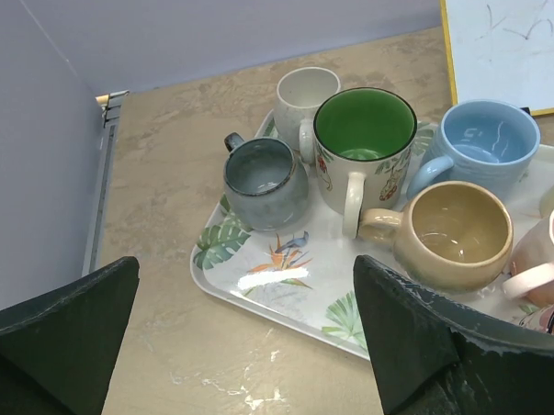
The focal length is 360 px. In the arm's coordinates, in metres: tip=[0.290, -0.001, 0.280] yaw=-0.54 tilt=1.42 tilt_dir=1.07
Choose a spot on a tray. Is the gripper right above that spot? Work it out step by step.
Tray: at (299, 287)
Where the gripper would land: (302, 367)
Error right in the picture ≈ 0.003 m
Error up in the picture ≈ 0.081 m
Picture right, in the arm's axes = (cos(yaw), sin(yaw)) = (cos(-0.54), sin(-0.54)) = (0.858, -0.514)
Picture up, in the arm's axes = (-sin(yaw), cos(yaw)) = (0.514, 0.858)
Move = error right · picture right + error up · picture up = 0.003 · (0.858, -0.514) + 0.081 · (0.514, 0.858) = (0.044, 0.068) m
Target = tip + move = (0.290, -0.001) + (0.044, 0.068) = (0.334, 0.067) m
Distance to move = √(0.044² + 0.068²) = 0.081 m
Lined up (within 0.02 m)? 0.081 ≥ 0.02, so no
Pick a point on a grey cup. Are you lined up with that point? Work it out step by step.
Grey cup: at (265, 175)
Where the gripper would land: (302, 367)
Error right in the picture ≈ -0.030 m
Error up in the picture ≈ 0.213 m
Picture right, in the arm's axes = (cos(yaw), sin(yaw)) = (cos(-0.54), sin(-0.54)) = (0.858, -0.514)
Picture up, in the arm's axes = (-sin(yaw), cos(yaw)) = (0.514, 0.858)
Move = error right · picture right + error up · picture up = -0.030 · (0.858, -0.514) + 0.213 · (0.514, 0.858) = (0.084, 0.198) m
Target = tip + move = (0.290, -0.001) + (0.084, 0.198) = (0.374, 0.197) m
Distance to move = √(0.084² + 0.198²) = 0.215 m
Lined up (within 0.02 m)? 0.215 ≥ 0.02, so no
